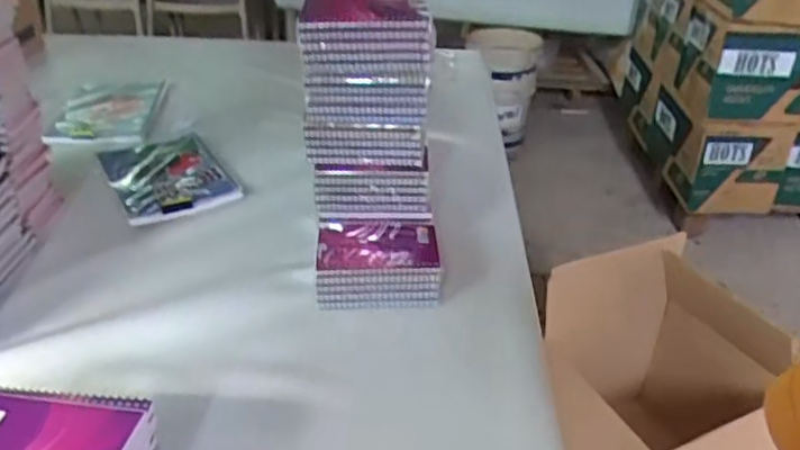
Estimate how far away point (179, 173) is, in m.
0.988
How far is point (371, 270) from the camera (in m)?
0.745
